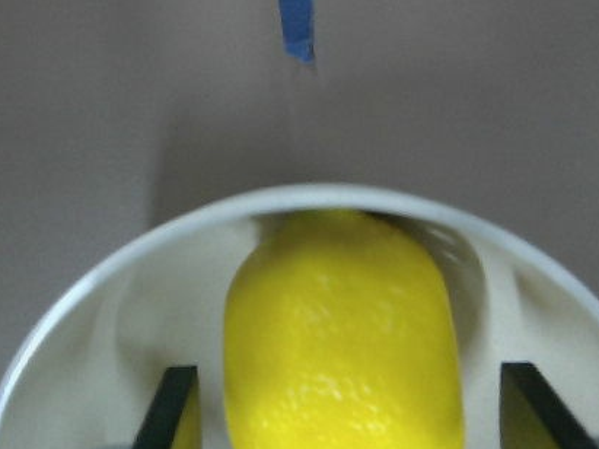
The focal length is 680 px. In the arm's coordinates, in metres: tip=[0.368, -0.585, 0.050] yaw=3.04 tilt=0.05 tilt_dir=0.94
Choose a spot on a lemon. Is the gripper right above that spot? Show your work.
Lemon: at (341, 354)
Going straight down, the gripper lands at: (347, 394)
Error right in the image ≈ -0.001 m
Error up in the image ≈ 0.013 m
Image right, in the arm's axes = (cos(yaw), sin(yaw)) = (cos(3.04), sin(3.04)) = (-0.995, 0.101)
Image up, in the arm's axes = (-sin(yaw), cos(yaw)) = (-0.101, -0.995)
Move = error right · image right + error up · image up = -0.001 · (-0.995, 0.101) + 0.013 · (-0.101, -0.995) = (0.000, -0.013) m
Target = tip + move = (0.368, -0.585) + (0.000, -0.013) = (0.368, -0.598) m
Length of the move = √(0.000² + (-0.013)²) = 0.013 m
Lined up (within 0.02 m)? 0.013 < 0.02, so yes
